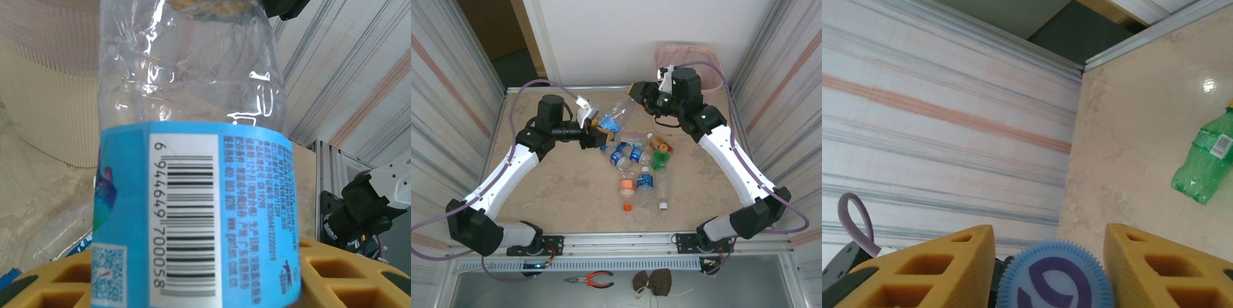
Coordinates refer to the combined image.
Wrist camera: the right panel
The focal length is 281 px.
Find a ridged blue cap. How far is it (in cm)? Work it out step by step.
Pixel: (1053, 279)
Endpoints: (1002, 274), (1105, 274)
Size in the image = 1105 - 1002 = 103 px
Physical size ≈ 2.9 cm
Depth = focal length × physical size / size in the image = 281 × 2.9 / 103 = 7.9 cm
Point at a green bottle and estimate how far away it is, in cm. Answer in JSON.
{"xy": [1209, 158], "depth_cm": 38.9}
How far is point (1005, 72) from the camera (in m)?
0.800
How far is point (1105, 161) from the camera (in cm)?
66.4
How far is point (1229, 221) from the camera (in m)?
0.397
